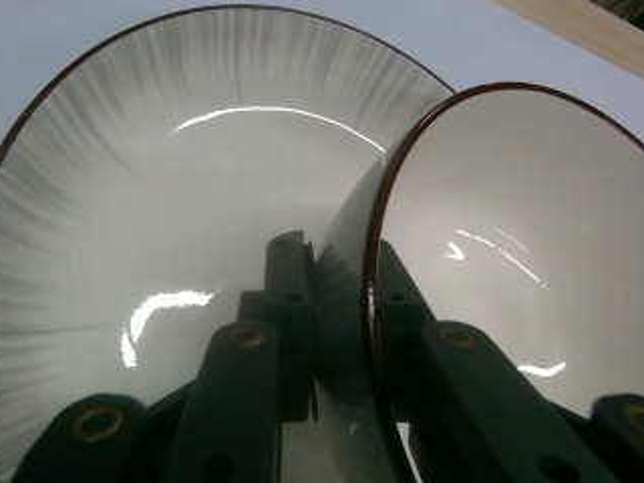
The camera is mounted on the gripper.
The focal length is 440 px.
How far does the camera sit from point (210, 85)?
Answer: 0.144 m.
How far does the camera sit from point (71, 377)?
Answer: 0.102 m.
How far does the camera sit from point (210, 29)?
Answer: 0.131 m.
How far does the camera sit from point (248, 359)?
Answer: 0.063 m.
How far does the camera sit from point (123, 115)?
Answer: 0.119 m.
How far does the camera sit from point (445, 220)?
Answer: 0.136 m.
